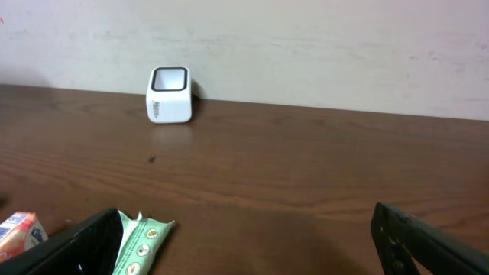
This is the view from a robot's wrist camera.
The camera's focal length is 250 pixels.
> Were the two exactly the same model, which would appear bigger in this gripper's view, the white barcode scanner or the green packet at (145, 231)?
the green packet
> If this photo were rotated a quarter turn anticlockwise, which part would the green packet at (145, 231) end up in, bottom or top?
bottom
> If I poke the white barcode scanner on its left side, will it slide toward the centre of the photo?
yes
